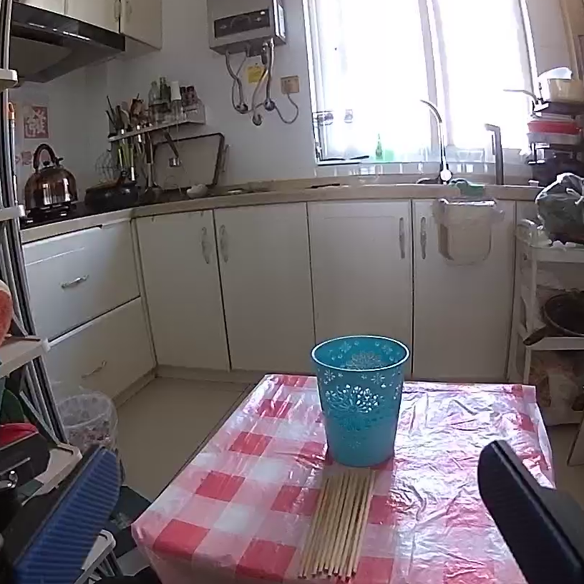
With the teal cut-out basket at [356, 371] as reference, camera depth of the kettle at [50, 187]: farther.
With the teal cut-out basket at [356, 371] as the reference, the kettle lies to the left in the picture.
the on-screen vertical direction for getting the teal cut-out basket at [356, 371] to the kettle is up
